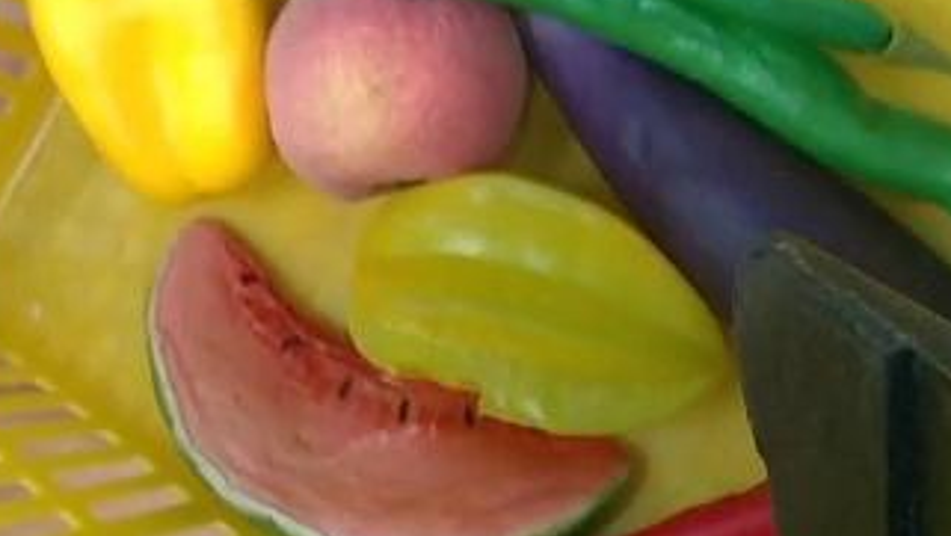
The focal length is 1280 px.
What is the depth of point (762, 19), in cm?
30.1
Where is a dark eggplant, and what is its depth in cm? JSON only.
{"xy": [700, 164], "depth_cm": 30.7}
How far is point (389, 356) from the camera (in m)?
0.322
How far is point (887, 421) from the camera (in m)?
0.100
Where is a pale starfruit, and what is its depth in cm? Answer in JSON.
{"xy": [537, 300], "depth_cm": 31.1}
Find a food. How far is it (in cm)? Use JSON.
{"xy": [389, 75], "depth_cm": 31.5}
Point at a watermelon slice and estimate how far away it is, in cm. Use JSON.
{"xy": [345, 424], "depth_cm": 34.2}
